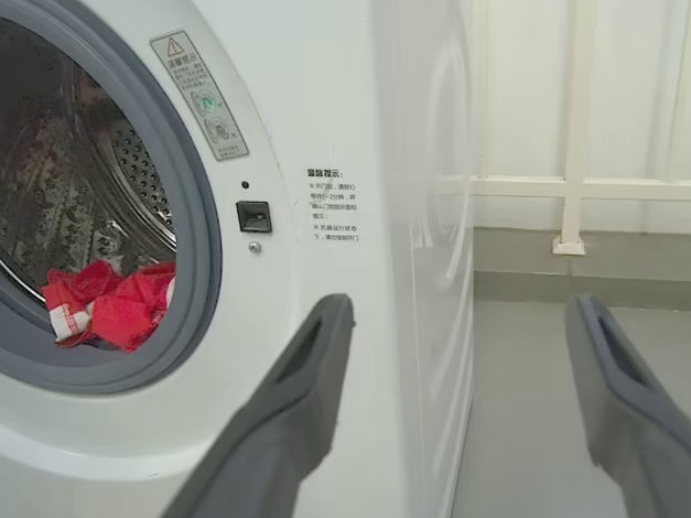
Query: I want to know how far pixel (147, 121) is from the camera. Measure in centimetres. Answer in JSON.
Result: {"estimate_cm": 37.3}
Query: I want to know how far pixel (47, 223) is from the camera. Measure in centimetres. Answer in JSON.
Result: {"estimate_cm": 77.1}
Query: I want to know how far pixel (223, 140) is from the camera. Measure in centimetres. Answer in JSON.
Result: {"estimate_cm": 36.6}
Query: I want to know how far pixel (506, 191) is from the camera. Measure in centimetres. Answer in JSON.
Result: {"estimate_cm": 124.1}
